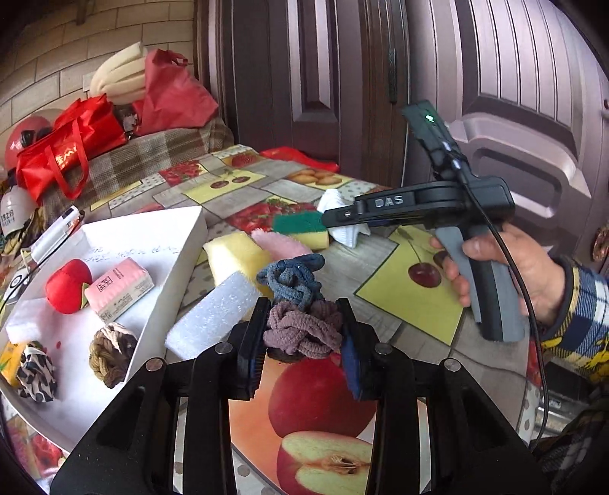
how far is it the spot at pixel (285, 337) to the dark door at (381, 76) 0.573 m
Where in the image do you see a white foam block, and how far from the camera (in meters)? (213, 315), 0.120 m
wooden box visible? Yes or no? No.
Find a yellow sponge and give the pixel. (236, 254)
